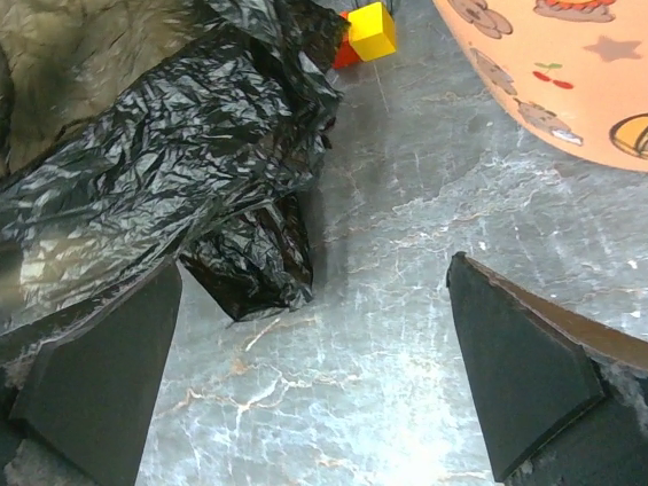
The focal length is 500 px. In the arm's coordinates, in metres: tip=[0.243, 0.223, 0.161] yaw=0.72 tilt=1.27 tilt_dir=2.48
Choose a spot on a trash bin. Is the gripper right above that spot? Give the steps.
Trash bin: pixel (633, 36)
Going straight down, the gripper lands at: (457, 321)
Offset right in the picture: about 0.093 m
Offset up in the picture: about 0.055 m
Picture right, in the arm's axes = (cos(yaw), sin(yaw)) = (cos(0.72), sin(0.72)) = (0.752, 0.659)
Picture up, in the arm's axes = (-sin(yaw), cos(yaw)) = (-0.659, 0.752)
Move = offset right * picture right + offset up * picture up = 0.093 * (0.752, 0.659) + 0.055 * (-0.659, 0.752) = (0.034, 0.103) m
Goal = tip + move = (0.243, 0.223) + (0.034, 0.103) = (0.277, 0.326) m
Length of the move = sqrt(0.034^2 + 0.103^2) = 0.108 m
Lined up (within 0.02 m)? 0.108 >= 0.02, so no
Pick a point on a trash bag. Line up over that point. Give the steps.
Trash bag: pixel (180, 84)
Going straight down, the gripper lands at: (457, 321)
Offset right in the picture: about -0.080 m
Offset up in the picture: about 0.098 m
Picture right, in the arm's axes = (cos(yaw), sin(yaw)) = (cos(0.72), sin(0.72)) = (0.752, 0.659)
Picture up, in the arm's axes = (-sin(yaw), cos(yaw)) = (-0.659, 0.752)
Move = offset right * picture right + offset up * picture up = -0.080 * (0.752, 0.659) + 0.098 * (-0.659, 0.752) = (-0.125, 0.021) m
Goal = tip + move = (0.243, 0.223) + (-0.125, 0.021) = (0.118, 0.244) m
Length of the move = sqrt((-0.125)^2 + 0.021^2) = 0.127 m
Lined up to begin with (within 0.02 m)? 0.127 >= 0.02, so no
